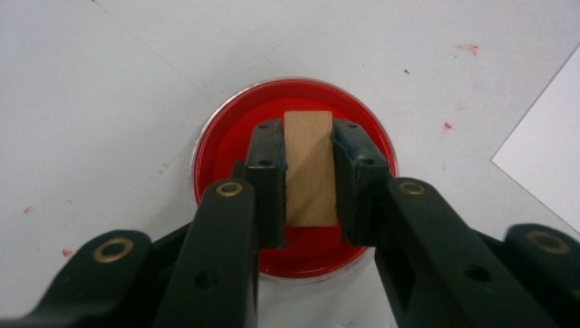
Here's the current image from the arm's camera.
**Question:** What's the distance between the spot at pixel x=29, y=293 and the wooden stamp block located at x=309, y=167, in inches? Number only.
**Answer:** 4.6

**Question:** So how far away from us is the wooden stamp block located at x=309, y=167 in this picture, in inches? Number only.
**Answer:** 3.1

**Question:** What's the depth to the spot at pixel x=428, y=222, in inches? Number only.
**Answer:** 2.6

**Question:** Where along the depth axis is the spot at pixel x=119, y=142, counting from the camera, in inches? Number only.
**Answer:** 4.9

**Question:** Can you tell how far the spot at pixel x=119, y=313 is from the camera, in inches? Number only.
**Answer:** 2.0

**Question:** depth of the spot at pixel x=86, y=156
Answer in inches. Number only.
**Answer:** 4.8

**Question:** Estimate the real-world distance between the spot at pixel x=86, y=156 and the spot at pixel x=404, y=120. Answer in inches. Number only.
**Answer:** 5.4

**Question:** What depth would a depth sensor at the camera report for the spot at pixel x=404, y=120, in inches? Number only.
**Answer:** 5.3

